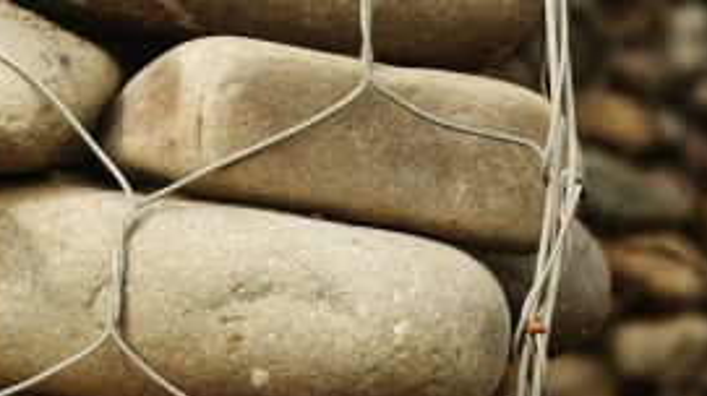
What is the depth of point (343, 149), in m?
0.585
